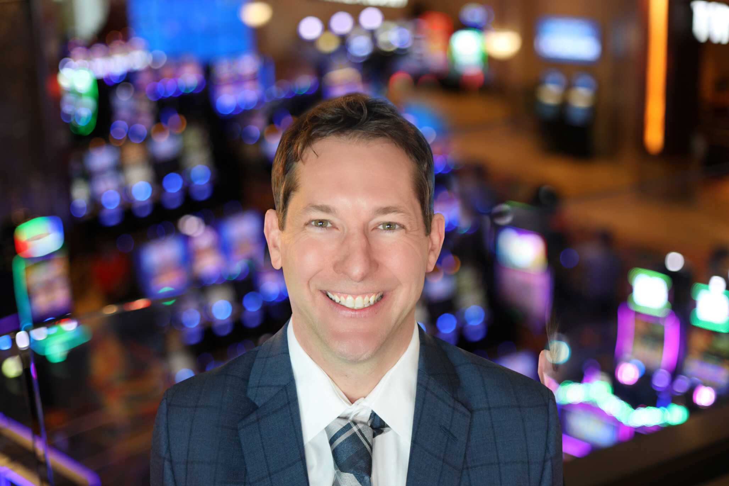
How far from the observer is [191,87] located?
28.2 ft

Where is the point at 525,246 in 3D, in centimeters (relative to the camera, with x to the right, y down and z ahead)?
(148, 3, 771)

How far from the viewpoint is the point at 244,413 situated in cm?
144

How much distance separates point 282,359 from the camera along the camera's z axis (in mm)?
1458

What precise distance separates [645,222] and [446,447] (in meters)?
8.40

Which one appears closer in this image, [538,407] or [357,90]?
[538,407]

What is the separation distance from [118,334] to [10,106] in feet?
16.6

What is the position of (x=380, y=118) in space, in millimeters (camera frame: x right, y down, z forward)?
(27, -205, 1374)

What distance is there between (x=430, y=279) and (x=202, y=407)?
6.69 metres

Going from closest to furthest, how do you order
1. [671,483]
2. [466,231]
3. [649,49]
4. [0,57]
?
1. [671,483]
2. [0,57]
3. [466,231]
4. [649,49]

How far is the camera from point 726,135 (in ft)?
33.3

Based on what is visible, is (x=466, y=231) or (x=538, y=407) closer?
(x=538, y=407)

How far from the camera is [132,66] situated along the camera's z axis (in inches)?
317

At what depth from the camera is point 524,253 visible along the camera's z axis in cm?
771

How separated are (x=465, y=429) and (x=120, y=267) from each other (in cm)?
665

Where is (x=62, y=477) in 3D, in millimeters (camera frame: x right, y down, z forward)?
(-721, 561, 2002)

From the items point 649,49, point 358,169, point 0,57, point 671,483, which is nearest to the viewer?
point 358,169

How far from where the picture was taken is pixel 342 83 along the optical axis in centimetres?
989

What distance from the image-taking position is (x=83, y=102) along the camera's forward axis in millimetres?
7500

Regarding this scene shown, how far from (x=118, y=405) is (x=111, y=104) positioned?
517cm

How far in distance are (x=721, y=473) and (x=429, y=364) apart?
1583 mm

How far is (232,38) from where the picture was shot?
363 inches
